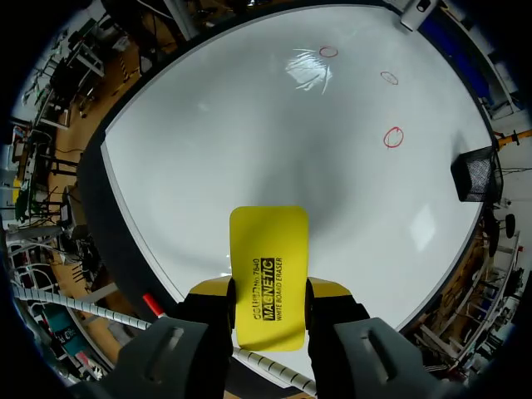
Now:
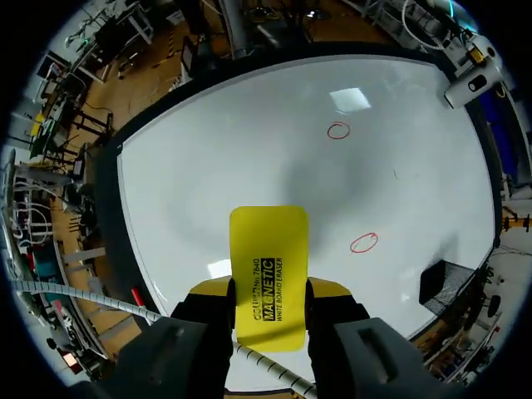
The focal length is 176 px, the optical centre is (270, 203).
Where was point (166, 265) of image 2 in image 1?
[181, 237]
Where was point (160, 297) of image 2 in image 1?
[182, 289]
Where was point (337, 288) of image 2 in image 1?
on the gripper
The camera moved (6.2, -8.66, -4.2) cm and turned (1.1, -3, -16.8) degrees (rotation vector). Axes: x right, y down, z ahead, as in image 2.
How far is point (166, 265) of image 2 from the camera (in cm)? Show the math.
Same point in image 1: (181, 237)
Lens distortion: too large to triangulate
Depth ~ 23.2 cm
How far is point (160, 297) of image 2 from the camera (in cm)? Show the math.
Same point in image 1: (182, 289)
Lens distortion: too large to triangulate
Depth ~ 23.2 cm
